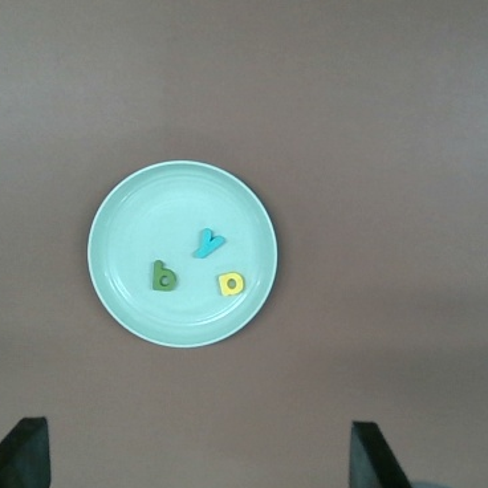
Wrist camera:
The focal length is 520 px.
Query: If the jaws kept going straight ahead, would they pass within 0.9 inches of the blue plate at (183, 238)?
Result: no
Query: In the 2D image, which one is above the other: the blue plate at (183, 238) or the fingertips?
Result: the blue plate at (183, 238)
